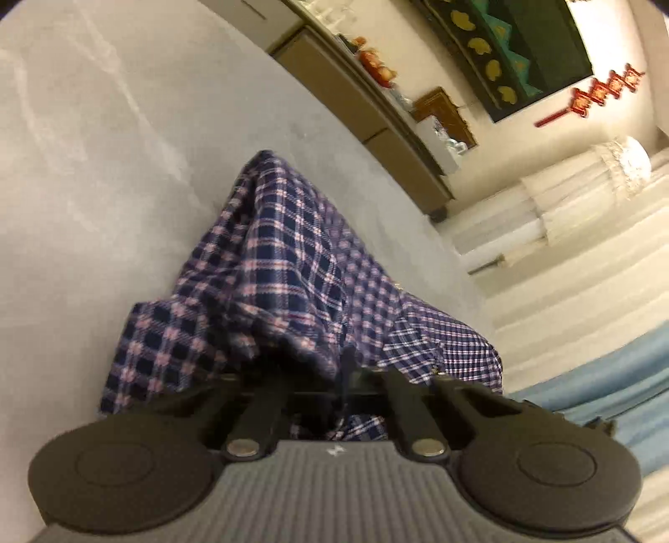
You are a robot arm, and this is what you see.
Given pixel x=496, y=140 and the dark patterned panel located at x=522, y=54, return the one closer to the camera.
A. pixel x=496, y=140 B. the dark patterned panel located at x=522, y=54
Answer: B.
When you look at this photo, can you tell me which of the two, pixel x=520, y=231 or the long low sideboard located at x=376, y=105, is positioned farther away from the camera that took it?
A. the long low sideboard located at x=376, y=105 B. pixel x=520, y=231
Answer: B.
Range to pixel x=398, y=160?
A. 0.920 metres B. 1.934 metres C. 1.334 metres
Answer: C.
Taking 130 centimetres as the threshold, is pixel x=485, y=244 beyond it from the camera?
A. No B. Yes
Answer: B.
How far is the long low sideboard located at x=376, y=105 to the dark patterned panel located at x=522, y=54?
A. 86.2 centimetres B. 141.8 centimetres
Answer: A.
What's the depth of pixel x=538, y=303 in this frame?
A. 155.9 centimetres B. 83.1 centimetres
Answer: A.
